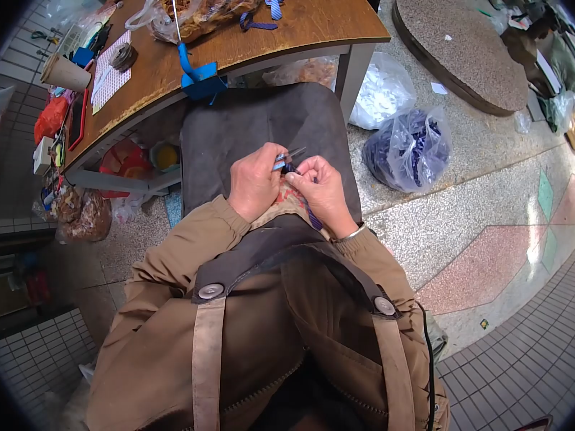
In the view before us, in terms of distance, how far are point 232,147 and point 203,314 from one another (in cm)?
34.4

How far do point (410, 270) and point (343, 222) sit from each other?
0.817m

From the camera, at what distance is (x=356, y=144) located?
0.941m

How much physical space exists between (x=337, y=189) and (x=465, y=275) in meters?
1.075

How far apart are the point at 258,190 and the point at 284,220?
7.1 centimetres

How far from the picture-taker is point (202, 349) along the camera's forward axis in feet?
0.441

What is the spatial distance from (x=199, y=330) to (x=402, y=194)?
1005 millimetres

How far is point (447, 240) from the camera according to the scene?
0.878 meters

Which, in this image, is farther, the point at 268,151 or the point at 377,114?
the point at 377,114

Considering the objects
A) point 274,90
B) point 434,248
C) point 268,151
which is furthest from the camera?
point 434,248

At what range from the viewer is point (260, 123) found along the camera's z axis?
438mm

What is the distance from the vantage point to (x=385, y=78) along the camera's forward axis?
0.793 m

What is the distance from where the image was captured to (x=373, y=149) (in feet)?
2.765

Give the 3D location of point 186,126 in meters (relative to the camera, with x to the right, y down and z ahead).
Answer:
(-0.213, -0.185, 0.400)

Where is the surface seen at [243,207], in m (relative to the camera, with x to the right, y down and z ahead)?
(-0.065, -0.012, 0.321)

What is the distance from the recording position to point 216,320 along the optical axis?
156 mm

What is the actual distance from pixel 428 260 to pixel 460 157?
0.567 metres

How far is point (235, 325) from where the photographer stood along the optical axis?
0.502ft

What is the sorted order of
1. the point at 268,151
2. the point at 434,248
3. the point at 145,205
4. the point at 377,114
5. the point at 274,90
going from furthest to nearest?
the point at 145,205 > the point at 434,248 > the point at 377,114 > the point at 274,90 > the point at 268,151

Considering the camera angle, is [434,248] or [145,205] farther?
[145,205]

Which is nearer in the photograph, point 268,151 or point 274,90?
point 268,151

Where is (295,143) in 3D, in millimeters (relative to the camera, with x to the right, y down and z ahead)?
(14, -129, 382)

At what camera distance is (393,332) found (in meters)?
0.160
